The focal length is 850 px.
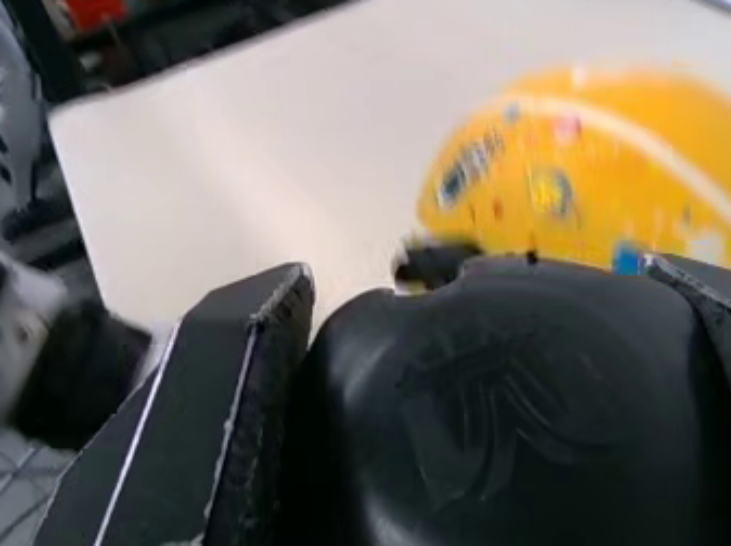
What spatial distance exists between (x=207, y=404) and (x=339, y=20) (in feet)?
2.634

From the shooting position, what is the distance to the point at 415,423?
0.072 meters

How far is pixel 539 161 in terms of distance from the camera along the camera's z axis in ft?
1.020

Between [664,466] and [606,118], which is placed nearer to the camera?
[664,466]

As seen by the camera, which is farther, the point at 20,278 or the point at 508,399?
the point at 20,278

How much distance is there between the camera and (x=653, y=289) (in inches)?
3.26

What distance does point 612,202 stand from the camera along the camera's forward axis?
29.5 cm

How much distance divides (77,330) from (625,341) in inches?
11.58

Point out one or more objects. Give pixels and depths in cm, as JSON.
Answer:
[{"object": "black handle", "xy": [495, 492], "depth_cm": 6.7}]

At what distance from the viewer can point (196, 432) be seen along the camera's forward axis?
6.7 cm

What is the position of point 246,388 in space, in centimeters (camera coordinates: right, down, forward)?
(-1.0, 0.9, 7.1)

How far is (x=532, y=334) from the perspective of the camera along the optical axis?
0.077 meters

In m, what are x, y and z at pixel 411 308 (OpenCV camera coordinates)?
(0.005, 0.003, 0.083)

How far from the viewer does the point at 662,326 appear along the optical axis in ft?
0.256

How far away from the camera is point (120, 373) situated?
1.110 ft

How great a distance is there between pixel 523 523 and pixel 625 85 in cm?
28.5

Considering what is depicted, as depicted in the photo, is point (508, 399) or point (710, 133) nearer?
point (508, 399)

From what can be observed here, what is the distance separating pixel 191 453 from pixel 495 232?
256 mm
